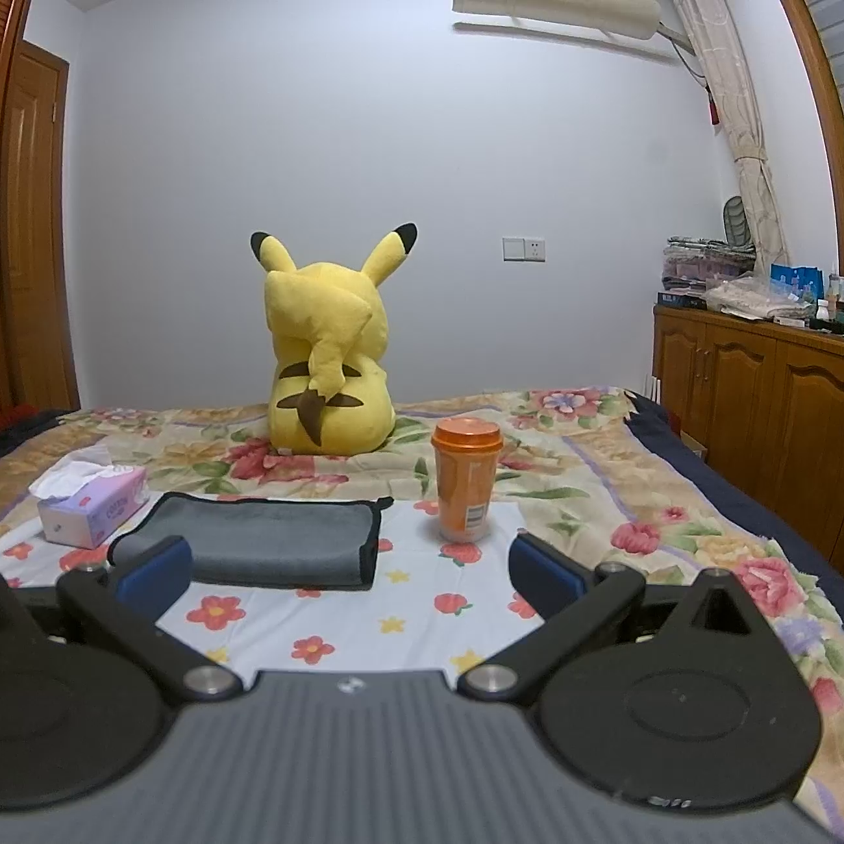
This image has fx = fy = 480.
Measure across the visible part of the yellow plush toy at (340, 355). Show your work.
Real size: about 35.5 cm
Endpoints: (335, 264), (346, 455)
Size in the image = sqrt((346 - 335)^2 + (455 - 264)^2) = 191 px
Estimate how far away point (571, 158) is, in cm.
154.5
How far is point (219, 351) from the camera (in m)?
1.891
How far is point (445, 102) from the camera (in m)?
1.538
